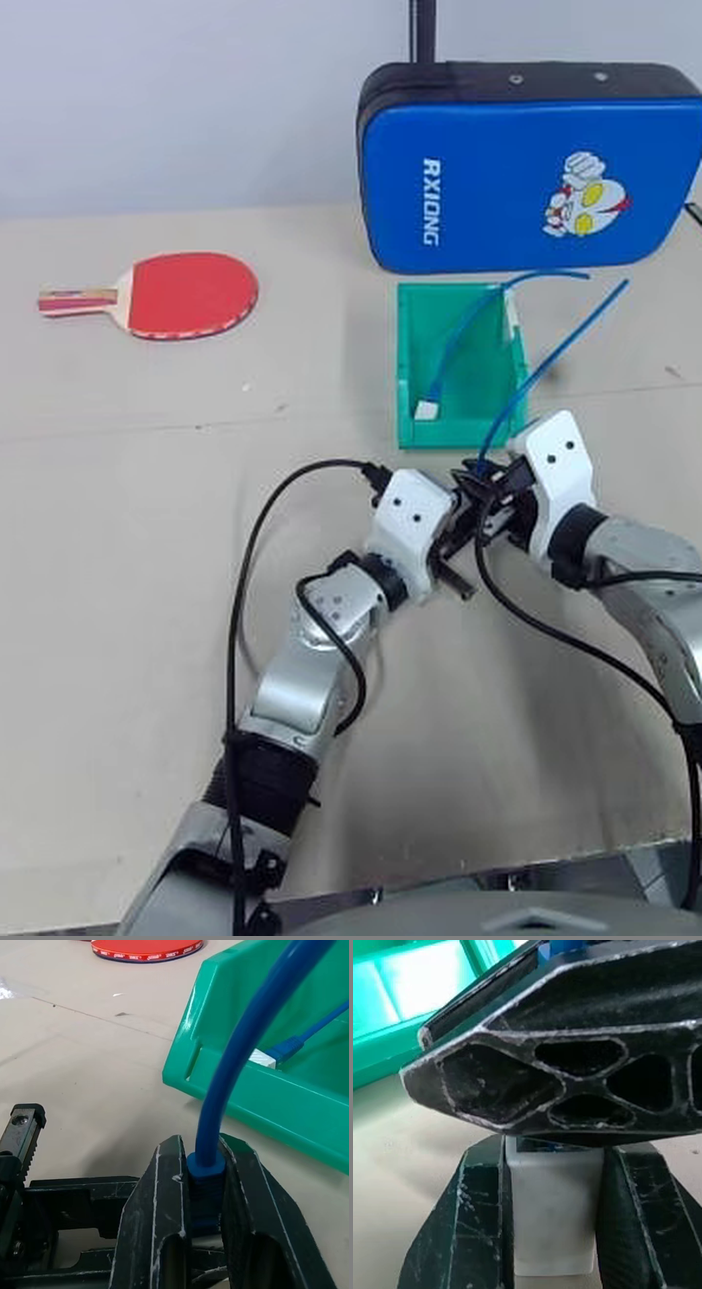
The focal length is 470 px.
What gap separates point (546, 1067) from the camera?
6.3cm

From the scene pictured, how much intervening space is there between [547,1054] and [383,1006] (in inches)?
2.99

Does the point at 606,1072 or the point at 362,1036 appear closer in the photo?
the point at 606,1072

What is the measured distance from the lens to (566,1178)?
8.5 centimetres

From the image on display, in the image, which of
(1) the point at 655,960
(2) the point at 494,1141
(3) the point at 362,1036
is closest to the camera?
(1) the point at 655,960

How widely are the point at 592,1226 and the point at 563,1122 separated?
0.103 ft

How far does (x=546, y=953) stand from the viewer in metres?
0.068

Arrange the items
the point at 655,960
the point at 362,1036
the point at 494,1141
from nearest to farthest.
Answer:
the point at 655,960, the point at 494,1141, the point at 362,1036

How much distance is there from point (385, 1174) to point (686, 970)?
92 mm

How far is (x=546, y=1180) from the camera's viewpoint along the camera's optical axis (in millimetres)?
85

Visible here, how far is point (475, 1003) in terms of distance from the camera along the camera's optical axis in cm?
7.7

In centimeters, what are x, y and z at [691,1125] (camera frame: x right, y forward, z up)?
(2.2, 6.2, -0.1)

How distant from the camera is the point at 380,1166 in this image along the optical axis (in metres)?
0.123

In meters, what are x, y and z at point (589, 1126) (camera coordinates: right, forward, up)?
(0.009, 0.067, -0.002)

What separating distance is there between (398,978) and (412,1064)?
0.066 metres

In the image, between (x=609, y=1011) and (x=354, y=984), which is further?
(x=354, y=984)

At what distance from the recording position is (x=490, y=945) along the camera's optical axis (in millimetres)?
137

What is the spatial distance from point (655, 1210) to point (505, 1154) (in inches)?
1.14

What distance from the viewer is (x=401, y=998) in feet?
0.411

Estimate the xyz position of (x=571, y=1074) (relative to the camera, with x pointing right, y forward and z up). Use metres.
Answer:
(0.006, 0.062, 0.005)

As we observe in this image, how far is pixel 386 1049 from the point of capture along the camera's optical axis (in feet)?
0.410

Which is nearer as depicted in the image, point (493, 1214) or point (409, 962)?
point (493, 1214)
